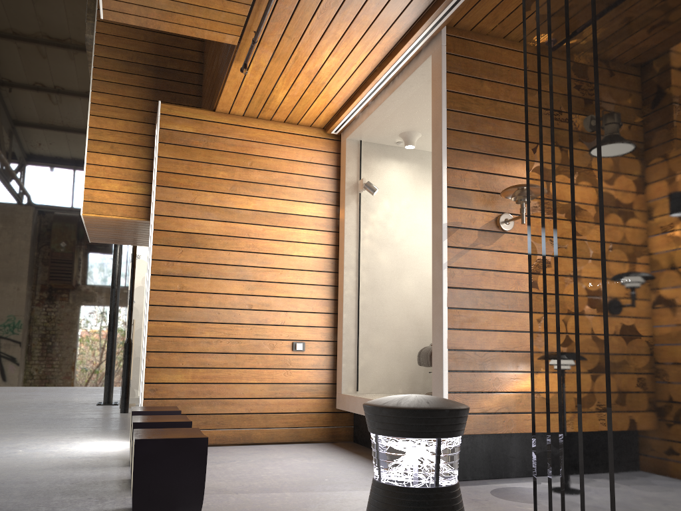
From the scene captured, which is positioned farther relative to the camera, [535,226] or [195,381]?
[195,381]

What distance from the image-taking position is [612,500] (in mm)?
1091

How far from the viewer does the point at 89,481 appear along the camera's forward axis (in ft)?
12.1

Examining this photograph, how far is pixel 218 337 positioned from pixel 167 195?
134 cm

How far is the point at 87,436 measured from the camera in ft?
18.8

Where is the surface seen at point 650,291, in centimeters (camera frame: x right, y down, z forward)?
(62, 1, 117)

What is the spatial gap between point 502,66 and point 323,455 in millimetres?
3273

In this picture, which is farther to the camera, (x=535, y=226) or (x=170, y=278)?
(x=170, y=278)

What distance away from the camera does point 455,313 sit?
12.5ft

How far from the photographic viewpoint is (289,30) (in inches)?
163

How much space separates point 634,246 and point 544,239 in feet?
0.64

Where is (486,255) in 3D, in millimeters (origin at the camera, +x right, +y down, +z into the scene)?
(976, -195, 3938)

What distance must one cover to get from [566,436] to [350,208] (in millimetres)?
4590

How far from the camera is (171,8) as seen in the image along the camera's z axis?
3891 mm

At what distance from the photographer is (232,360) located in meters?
5.31

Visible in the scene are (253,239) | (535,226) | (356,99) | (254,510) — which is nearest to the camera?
(535,226)

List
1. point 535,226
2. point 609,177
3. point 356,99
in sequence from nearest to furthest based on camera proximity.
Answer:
point 609,177
point 535,226
point 356,99

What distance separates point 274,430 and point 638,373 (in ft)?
14.9

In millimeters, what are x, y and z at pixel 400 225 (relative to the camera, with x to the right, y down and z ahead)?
(590, -592, 5842)

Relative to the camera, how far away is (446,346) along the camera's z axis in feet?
12.3

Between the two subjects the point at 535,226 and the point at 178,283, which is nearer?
the point at 535,226

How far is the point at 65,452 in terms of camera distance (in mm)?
4762

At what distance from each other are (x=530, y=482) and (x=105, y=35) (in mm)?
6081
